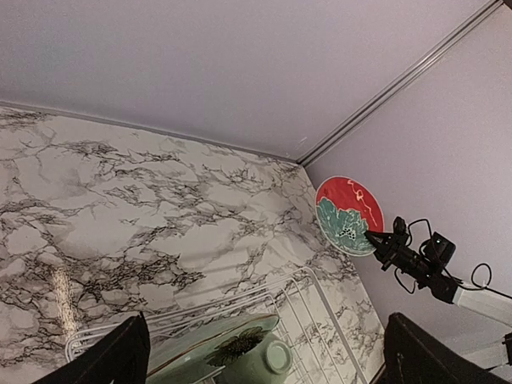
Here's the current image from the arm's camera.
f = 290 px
If the gripper moves 7 cm in the direction it points, is it still short of the green bowl at x=262, y=360, or not?
1: No 2: Yes
2

sideways and vertical correction to aim the gripper at the green bowl at x=262, y=360?
1: 0 cm to the left, 27 cm up 2: 0 cm to the left, 27 cm down
2

